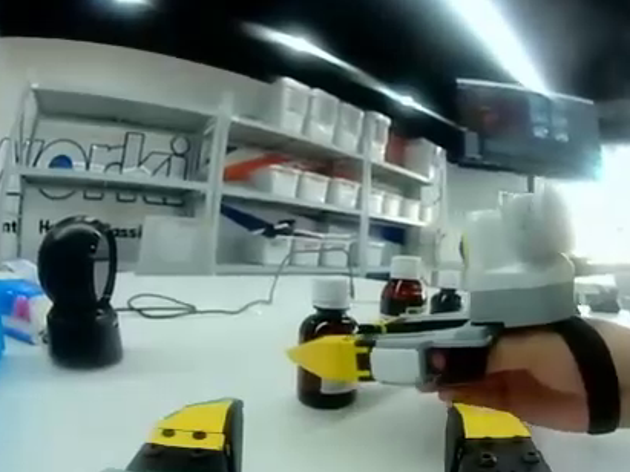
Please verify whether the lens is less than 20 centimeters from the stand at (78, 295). Nope.
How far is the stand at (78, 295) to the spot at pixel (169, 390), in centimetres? Roughly 13.1 centimeters.
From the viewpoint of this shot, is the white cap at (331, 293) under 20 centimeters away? Nope.
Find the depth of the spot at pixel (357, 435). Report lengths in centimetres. Roughly 19.9 centimeters.
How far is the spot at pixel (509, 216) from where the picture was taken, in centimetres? Roughly 15.1 centimeters.
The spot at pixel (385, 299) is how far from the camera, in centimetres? Roughly 33.0 centimeters.
